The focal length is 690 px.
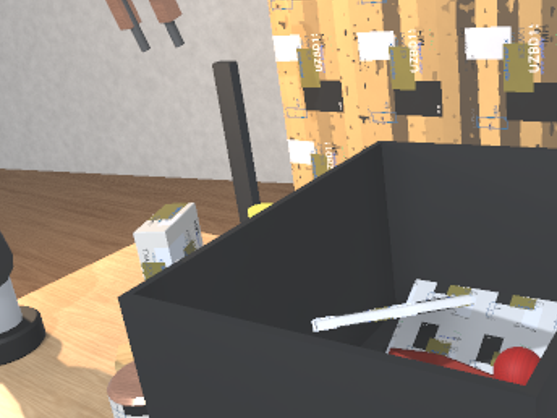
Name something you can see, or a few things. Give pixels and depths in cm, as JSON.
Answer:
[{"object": "book", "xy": [392, 311], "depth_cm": 49.7}]

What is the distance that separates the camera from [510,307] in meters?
0.63

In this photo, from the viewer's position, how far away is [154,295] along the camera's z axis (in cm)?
52.0

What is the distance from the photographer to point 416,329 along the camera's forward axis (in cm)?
65.8

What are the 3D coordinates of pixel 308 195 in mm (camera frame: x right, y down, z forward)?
(29, -13, 674)

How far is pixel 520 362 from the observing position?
0.52 metres

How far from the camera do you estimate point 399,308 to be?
49.7 centimetres

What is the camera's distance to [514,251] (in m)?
0.73

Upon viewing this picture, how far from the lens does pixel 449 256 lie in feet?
2.58

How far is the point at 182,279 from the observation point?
1.780 feet
